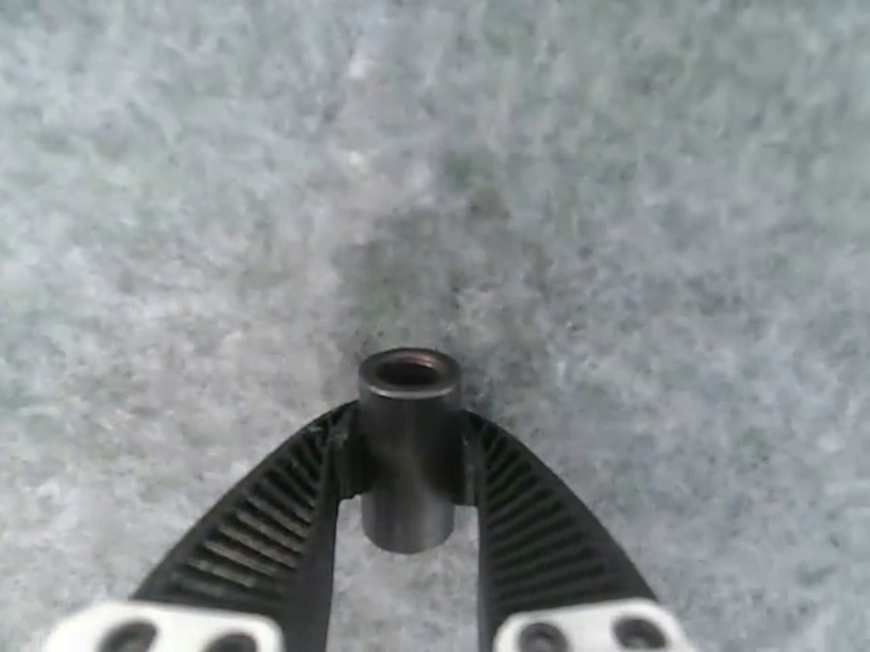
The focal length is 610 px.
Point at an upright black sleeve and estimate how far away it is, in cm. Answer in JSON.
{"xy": [409, 477], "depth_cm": 10.9}
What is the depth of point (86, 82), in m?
0.11
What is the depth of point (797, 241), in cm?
11.5
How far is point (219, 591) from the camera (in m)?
0.08
